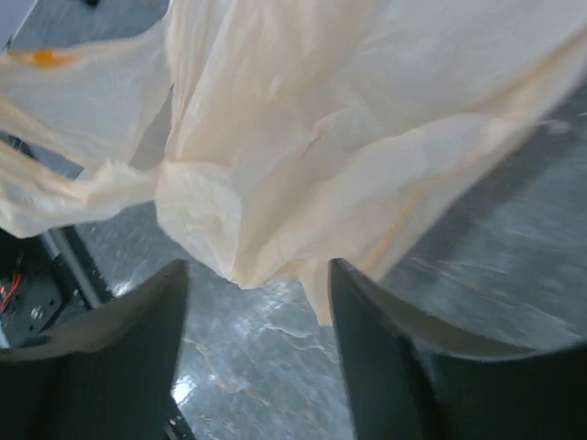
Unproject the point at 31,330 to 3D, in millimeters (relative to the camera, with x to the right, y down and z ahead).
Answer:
(-267, 113, 381)

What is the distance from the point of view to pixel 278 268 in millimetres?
185

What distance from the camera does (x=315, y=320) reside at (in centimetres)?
28.2

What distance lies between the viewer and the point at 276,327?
11.53 inches

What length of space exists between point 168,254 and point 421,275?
0.678 ft

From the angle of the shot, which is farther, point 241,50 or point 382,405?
point 241,50

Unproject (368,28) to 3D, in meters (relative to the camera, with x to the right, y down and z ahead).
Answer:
(0.040, -0.103, 0.216)

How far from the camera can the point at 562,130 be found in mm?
240

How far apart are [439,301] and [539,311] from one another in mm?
52

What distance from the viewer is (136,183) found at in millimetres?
195

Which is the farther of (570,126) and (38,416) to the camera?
(570,126)

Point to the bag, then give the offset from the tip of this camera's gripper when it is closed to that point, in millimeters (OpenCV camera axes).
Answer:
(315, 137), offset (24, -58, 48)

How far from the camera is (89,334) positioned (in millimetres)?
75

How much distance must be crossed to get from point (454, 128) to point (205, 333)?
0.234 metres

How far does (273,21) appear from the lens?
0.190m

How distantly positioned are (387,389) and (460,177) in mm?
137

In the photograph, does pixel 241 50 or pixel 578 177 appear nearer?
pixel 241 50

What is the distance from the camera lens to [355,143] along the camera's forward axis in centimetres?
19.4
